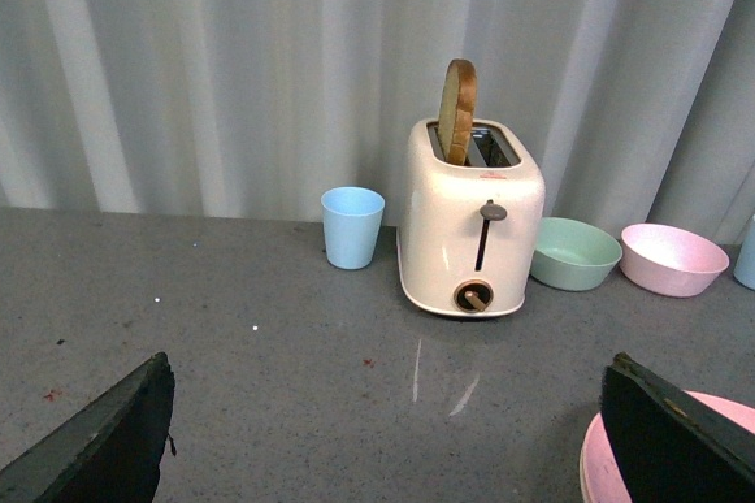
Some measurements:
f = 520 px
fingertip distance (the toaster) - 42.4 cm.
